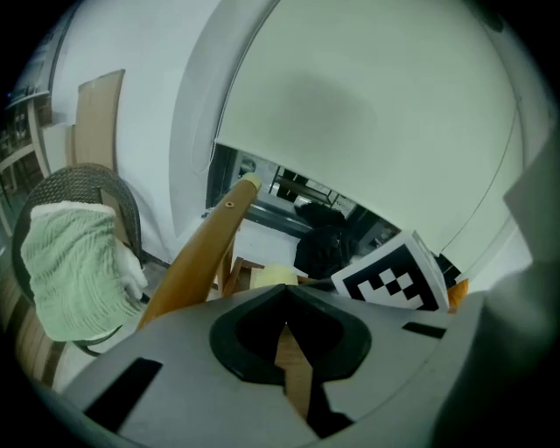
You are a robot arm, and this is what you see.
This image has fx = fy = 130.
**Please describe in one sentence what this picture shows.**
A wide-angle view over a dark gripper shows a wooden post, a pale blind over a window, a card with a black-and-white marker pattern, and a green textile on a dark woven seat.

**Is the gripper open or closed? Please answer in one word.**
Closed

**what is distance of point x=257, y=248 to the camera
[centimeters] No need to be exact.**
It's about 61 cm away.

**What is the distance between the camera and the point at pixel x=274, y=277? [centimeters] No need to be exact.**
Somewhere near 19 cm.

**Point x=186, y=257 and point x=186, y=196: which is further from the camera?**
Farther: point x=186, y=196

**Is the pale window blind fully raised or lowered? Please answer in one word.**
Lowered

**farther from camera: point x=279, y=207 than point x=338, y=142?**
yep

